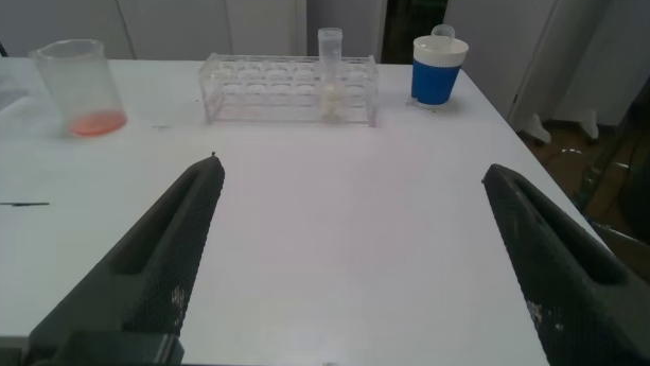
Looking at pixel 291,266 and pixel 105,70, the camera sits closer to pixel 291,266.
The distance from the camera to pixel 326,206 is 359 mm.
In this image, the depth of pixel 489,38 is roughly 1448 mm.
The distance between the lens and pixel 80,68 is 409 mm.
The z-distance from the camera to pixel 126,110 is 516 mm.
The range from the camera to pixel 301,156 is 428 mm.
